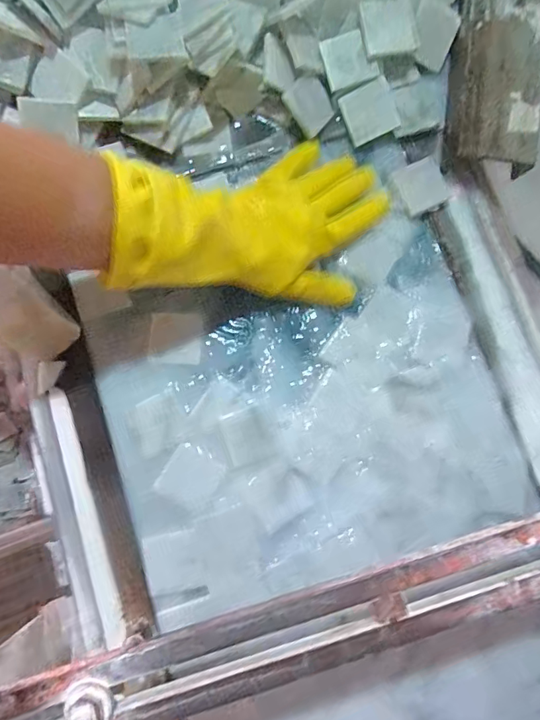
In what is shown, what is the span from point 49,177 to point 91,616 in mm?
366

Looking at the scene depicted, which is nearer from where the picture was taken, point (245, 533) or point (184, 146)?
point (245, 533)

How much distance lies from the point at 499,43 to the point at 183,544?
0.545 m

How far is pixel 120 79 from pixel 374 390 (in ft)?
1.244

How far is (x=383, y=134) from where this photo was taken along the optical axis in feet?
1.584

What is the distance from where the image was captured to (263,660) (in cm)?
30.4

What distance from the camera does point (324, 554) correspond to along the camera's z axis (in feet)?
1.403

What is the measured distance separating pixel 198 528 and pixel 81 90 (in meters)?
0.429

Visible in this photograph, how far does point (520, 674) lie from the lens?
408 mm

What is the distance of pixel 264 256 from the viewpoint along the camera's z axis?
16.32 inches

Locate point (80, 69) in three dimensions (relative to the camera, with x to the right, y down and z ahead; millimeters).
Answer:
(-179, -275, 452)

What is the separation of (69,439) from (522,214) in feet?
4.123

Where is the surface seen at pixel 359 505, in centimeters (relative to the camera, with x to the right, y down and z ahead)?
(8.2, 13.3, 43.7)

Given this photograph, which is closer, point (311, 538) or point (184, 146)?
point (311, 538)

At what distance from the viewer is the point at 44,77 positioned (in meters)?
0.459

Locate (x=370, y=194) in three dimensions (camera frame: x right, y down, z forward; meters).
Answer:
(0.099, -0.163, 0.472)

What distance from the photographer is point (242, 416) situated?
0.451 meters

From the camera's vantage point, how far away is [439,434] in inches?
17.47

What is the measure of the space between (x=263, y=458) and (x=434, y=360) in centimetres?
18.9

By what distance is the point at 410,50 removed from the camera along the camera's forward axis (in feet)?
1.501

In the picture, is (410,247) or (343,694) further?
(410,247)
